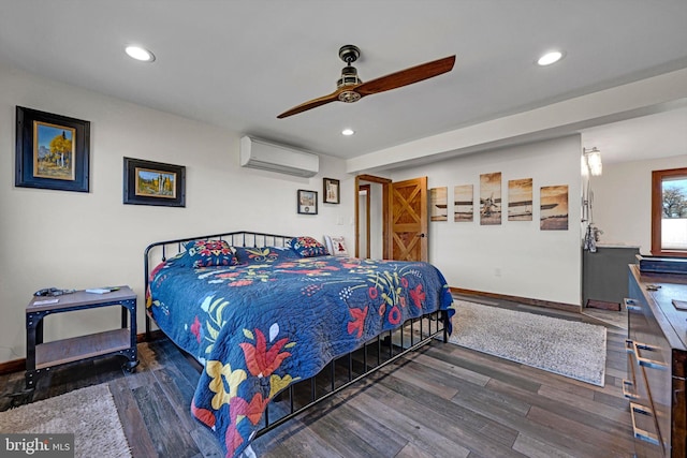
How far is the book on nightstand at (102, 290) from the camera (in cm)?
239.9
